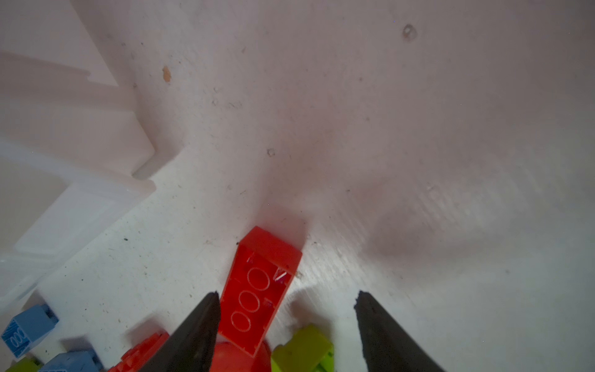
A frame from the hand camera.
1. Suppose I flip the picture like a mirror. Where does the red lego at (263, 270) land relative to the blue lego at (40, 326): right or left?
left
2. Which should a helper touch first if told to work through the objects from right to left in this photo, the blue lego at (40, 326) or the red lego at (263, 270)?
the red lego
